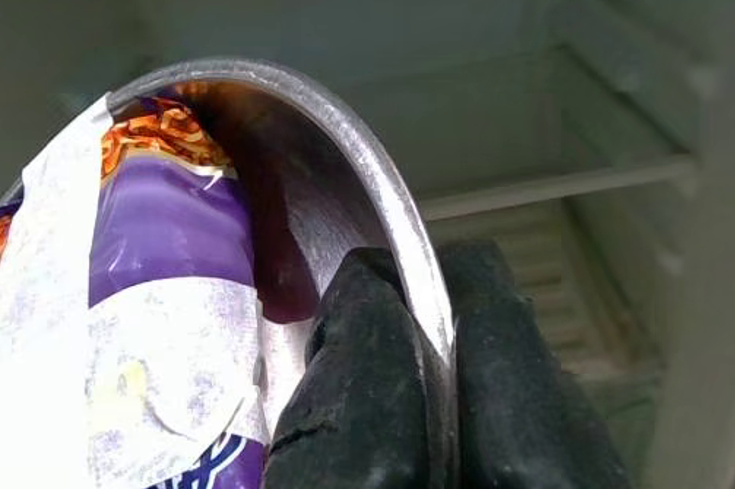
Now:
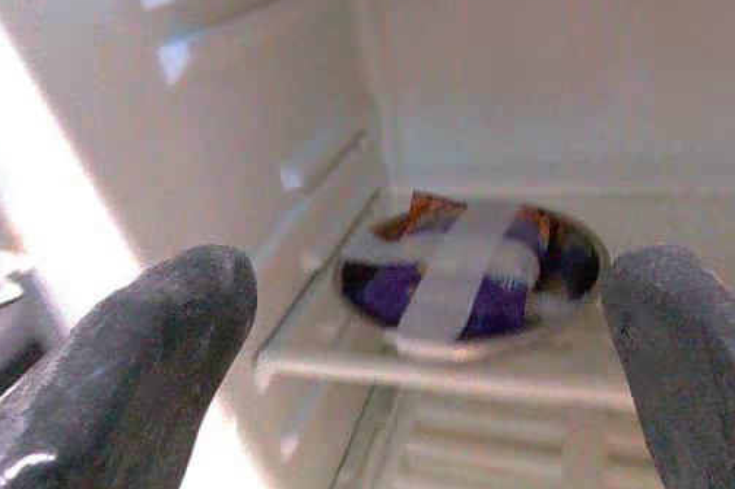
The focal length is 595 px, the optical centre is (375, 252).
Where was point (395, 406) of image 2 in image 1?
hidden
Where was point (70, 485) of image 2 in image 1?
on the gripper
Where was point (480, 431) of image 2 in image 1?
hidden
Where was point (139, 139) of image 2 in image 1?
out of view
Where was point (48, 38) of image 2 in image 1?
out of view
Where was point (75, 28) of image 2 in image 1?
out of view
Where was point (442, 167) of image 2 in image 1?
hidden
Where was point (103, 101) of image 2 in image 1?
out of view
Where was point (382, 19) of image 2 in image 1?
out of view
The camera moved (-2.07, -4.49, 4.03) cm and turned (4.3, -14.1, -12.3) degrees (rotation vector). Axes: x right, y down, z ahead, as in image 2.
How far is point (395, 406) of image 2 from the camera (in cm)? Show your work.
In image 1: hidden, so can't triangulate
Estimated depth ≈ 49.2 cm
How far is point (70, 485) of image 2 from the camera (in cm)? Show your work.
In image 1: it moves with the camera, so can't triangulate
Estimated depth ≈ 5.7 cm
